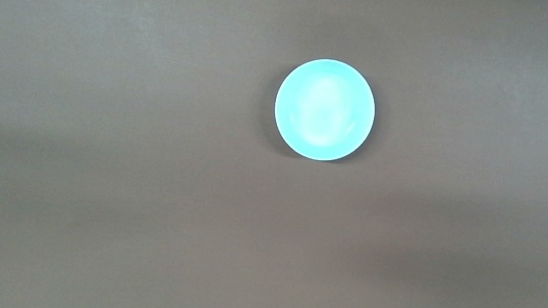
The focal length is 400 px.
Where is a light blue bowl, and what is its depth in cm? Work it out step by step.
Position in the image: (324, 101)
Edges: (289, 145), (360, 74)
Apparent span = sqrt((360 - 289)^2 + (145 - 74)^2) = 100 px
Physical span: about 12.2 cm
Depth = focal length * physical span / apparent span = 400 * 12.2 / 100 = 48.8 cm
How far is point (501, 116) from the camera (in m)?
0.520
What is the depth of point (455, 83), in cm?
51.0
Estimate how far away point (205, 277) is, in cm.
56.5
